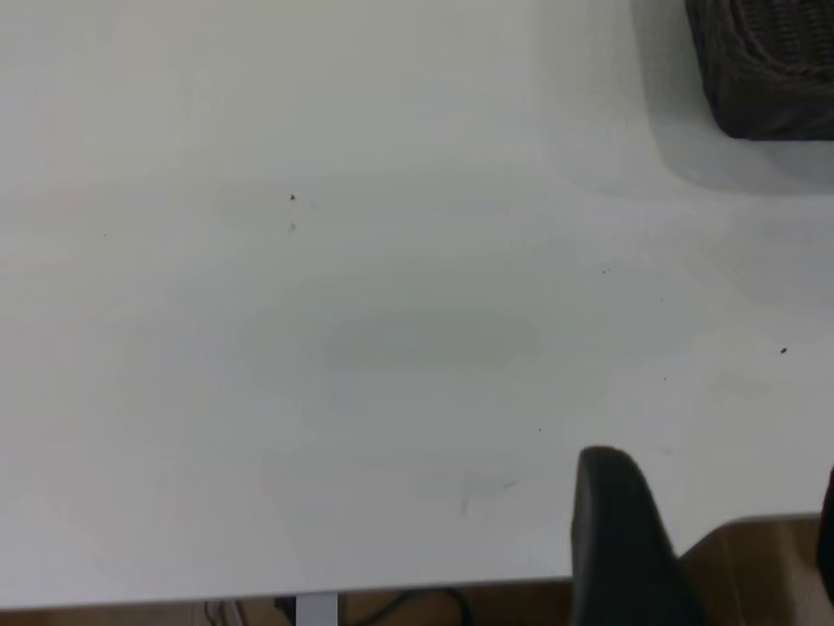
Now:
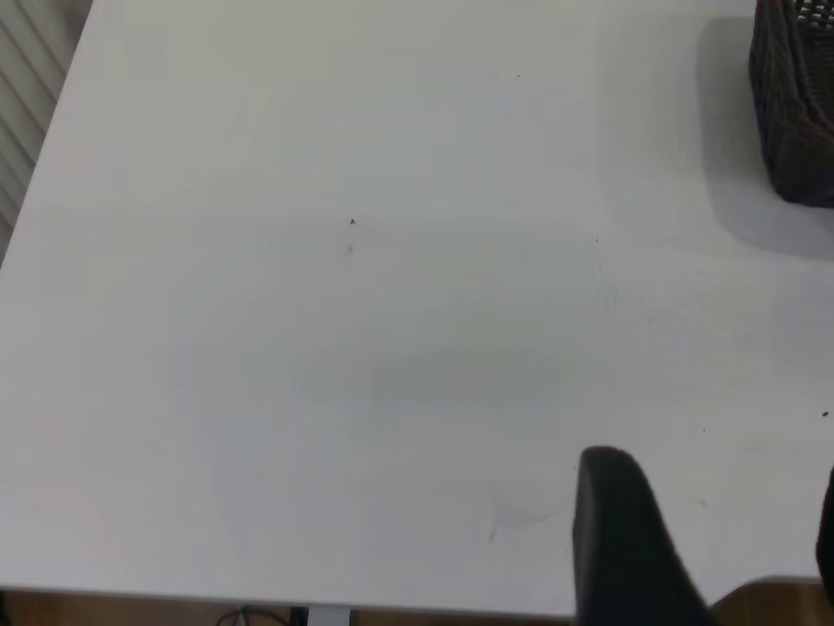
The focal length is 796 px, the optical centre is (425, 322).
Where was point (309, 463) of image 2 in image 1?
[276, 454]
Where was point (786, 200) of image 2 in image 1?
[731, 136]
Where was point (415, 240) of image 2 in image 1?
[361, 213]
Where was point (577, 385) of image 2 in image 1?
[539, 346]
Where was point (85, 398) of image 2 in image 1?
[35, 412]
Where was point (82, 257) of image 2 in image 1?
[15, 264]
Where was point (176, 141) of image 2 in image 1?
[99, 131]
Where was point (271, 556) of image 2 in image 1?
[247, 552]
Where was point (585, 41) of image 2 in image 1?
out of view
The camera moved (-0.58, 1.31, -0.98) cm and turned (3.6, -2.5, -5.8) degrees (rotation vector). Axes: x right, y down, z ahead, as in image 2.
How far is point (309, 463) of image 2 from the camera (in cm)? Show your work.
In image 1: (276, 454)
Lens distortion: small
With the camera's turn undone = (276, 454) rotated by (-3.6, 2.5, 5.8) degrees = (295, 491)
Parallax in y = 491 - 463 = 28 px
Pixels from centre = 491 - 322 = 169 px
Depth = (focal length × move down - pixels from centre × move ahead) / parallax = (796 × 1.31 - 169 × (-0.98)) / 28 = (1042.76 - (-165.62)) / 28 = 1208.38 / 28 = 43.2 cm
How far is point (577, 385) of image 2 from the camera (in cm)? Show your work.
In image 1: (539, 346)
Lens distortion: small
With the camera's turn undone = (539, 346) rotated by (-3.6, 2.5, 5.8) degrees = (570, 410)
Parallax in y = 410 - 385 = 25 px
Pixels from centre = 410 - 322 = 88 px
Depth = (focal length × move down - pixels from centre × move ahead) / parallax = (796 × 1.31 - 88 × (-0.98)) / 25 = (1042.76 - (-86.24)) / 25 = 1129 / 25 = 45.2 cm
